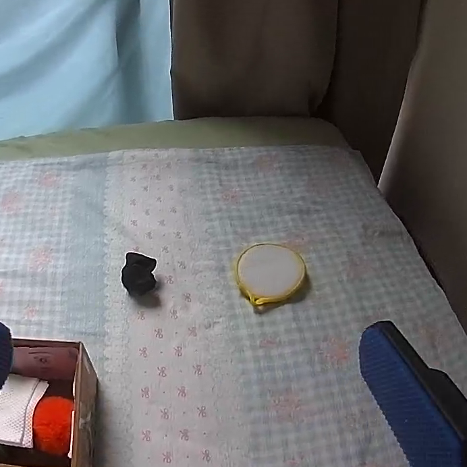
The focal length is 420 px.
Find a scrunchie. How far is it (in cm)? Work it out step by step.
Pixel: (140, 273)
Edge pixels: (139, 252), (139, 297)
Size in the image = 297 - 252 = 45 px
Actual size: about 6.9 cm
Distance from the camera = focal length * actual size / size in the image = 420 * 6.9 / 45 = 64.4 cm
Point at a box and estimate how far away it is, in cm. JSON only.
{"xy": [84, 420], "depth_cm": 41.7}
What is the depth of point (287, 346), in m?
0.55
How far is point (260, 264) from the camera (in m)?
0.63
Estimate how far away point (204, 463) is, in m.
0.44
